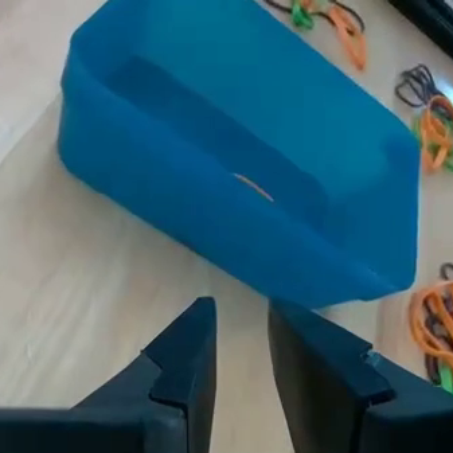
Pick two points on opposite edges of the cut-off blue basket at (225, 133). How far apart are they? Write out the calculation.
Actual size ~ 18.3 cm
Opposite edges: (76, 34), (416, 246)
Size in the image = sqrt((416 - 76)**2 + (246 - 34)**2) = 401 px
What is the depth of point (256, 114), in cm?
28.9
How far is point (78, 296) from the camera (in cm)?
19.4
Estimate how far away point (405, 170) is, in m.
0.261
